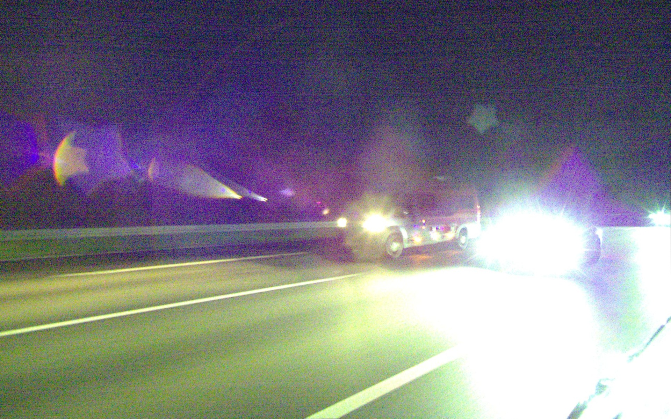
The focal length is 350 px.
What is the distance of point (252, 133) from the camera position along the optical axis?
81.4ft

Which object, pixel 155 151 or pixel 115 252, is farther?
pixel 155 151

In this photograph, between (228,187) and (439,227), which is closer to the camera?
(439,227)

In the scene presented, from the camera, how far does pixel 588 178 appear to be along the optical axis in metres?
57.7

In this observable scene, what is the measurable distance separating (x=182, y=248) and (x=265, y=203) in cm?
732

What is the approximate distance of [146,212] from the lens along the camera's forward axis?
16.9 meters

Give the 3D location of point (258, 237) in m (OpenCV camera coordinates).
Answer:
(-3.37, 1.43, 16.08)

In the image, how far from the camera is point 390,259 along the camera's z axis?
10.0 metres

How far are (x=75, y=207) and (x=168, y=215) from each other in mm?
3609

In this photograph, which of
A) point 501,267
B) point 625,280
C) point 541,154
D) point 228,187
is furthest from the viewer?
point 541,154

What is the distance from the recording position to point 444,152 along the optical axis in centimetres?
2933

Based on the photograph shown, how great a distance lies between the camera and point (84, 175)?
19029mm

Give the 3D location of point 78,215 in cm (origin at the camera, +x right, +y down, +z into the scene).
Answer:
(-1080, 43, 1483)

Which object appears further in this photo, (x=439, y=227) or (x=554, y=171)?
(x=554, y=171)

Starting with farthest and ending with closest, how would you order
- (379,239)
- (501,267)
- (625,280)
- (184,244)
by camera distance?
(184,244), (379,239), (501,267), (625,280)

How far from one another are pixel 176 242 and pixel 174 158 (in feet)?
18.7

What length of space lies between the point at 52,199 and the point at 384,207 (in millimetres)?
14349

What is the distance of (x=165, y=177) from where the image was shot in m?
17.0

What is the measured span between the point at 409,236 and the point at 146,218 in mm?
11909

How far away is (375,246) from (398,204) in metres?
1.50

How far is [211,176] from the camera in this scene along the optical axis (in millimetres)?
24007

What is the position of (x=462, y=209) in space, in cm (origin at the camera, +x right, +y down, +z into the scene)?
(496, 14, 1304)

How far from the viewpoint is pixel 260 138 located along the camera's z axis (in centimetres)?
2270
